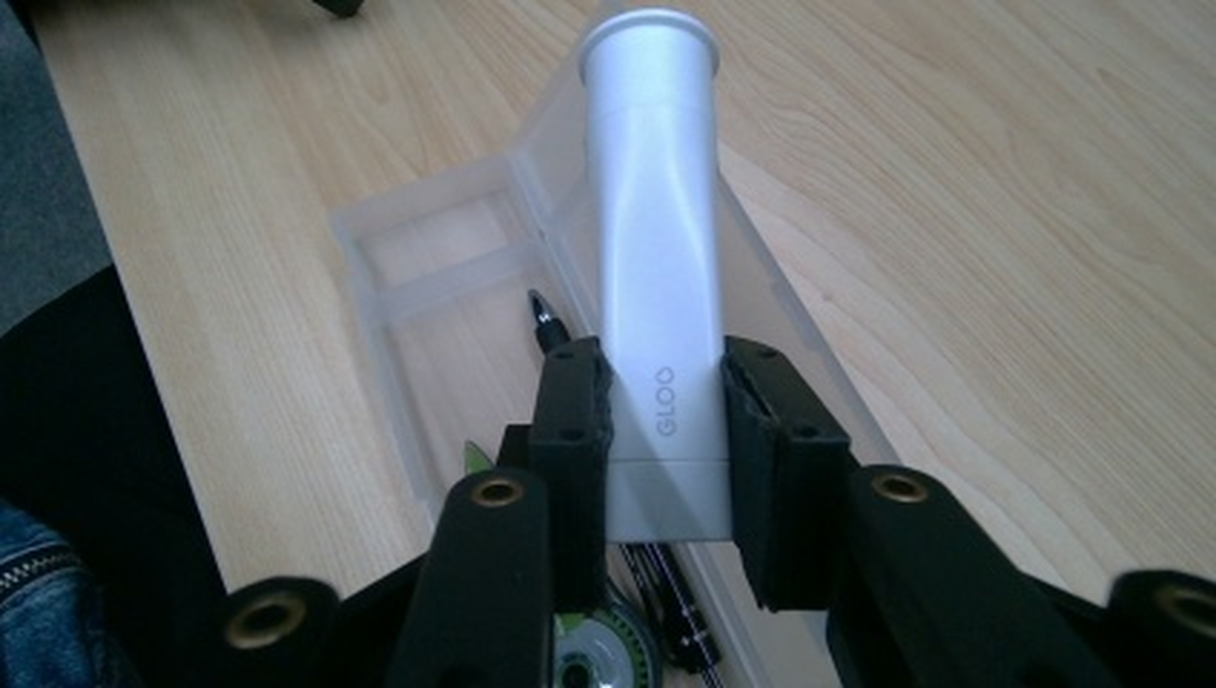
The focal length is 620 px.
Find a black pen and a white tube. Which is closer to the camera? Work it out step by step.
Black pen: pixel (672, 612), depth ~ 18.9 cm
White tube: pixel (652, 50), depth ~ 11.7 cm
Depths: 11.7 < 18.9
Answer: white tube
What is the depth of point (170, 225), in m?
0.253
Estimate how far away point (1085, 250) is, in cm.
24.8
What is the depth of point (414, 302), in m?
0.240
